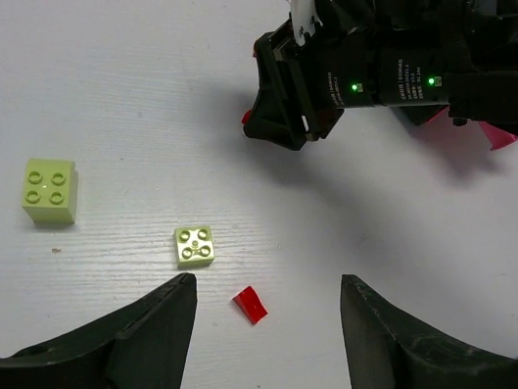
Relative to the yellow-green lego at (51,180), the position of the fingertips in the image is lower.
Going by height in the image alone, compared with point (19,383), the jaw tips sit higher.
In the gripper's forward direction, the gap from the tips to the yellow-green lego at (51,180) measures 140 millimetres.
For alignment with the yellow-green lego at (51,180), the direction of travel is left.
